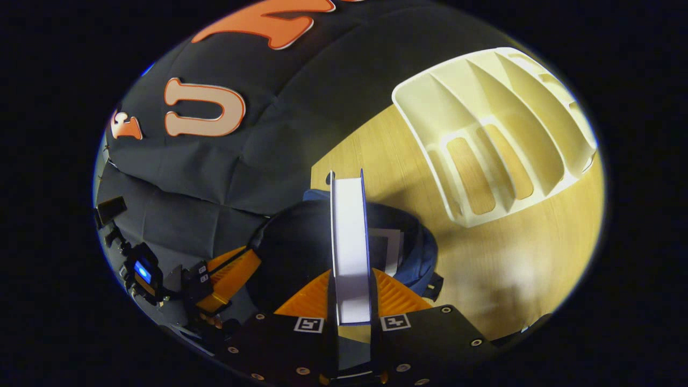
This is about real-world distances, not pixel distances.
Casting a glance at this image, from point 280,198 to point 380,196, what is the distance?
496 millimetres

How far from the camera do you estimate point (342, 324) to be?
4.24 inches

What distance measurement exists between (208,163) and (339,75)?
59.1cm

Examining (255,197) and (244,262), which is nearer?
(244,262)

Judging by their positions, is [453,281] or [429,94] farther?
[453,281]

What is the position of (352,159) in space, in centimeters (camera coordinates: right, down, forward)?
(2.6, -14.7, 55.5)

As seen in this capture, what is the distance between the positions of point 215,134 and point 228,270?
20.95 inches

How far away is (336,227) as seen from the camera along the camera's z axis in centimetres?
14.4

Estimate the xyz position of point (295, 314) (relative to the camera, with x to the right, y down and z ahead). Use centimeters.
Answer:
(-2.8, 7.4, 7.4)

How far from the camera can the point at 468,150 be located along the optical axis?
0.268m

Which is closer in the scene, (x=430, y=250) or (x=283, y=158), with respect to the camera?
(x=430, y=250)

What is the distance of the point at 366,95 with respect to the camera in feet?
1.338

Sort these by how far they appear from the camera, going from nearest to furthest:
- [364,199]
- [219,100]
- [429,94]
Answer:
[364,199] → [429,94] → [219,100]

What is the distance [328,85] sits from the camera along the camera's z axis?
354mm

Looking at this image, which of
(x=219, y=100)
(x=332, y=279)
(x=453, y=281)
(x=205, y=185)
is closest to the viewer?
(x=332, y=279)

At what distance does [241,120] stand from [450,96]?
0.533 meters

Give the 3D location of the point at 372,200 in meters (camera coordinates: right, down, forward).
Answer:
(0.073, 0.004, 0.461)

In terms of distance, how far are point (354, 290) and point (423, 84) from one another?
1.049 feet

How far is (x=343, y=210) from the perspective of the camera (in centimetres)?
14.9

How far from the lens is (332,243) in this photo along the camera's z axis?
0.141m

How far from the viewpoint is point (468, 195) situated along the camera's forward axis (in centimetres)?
26.2

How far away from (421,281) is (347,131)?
0.541 m

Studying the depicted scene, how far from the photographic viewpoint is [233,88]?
274 millimetres
